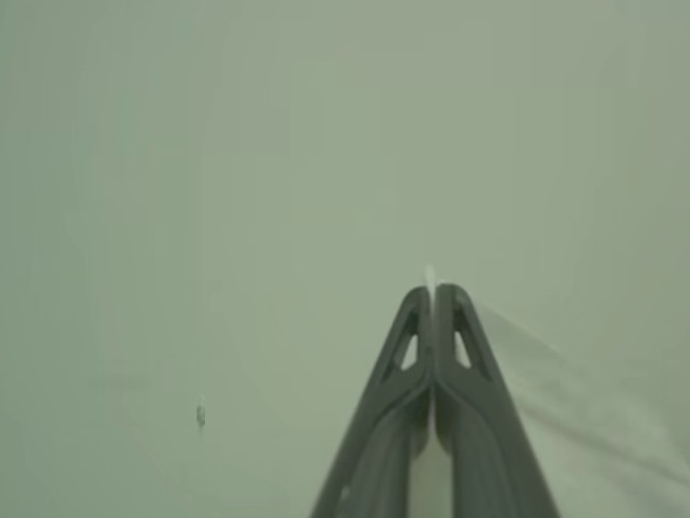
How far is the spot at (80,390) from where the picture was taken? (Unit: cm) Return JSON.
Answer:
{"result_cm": 21.0}
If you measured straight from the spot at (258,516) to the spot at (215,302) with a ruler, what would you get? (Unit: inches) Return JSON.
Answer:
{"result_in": 3.7}
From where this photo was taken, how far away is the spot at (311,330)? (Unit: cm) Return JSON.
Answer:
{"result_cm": 24.3}
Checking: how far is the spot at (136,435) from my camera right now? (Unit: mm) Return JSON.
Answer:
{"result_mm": 210}
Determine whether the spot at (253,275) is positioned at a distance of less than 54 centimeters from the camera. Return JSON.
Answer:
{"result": true}
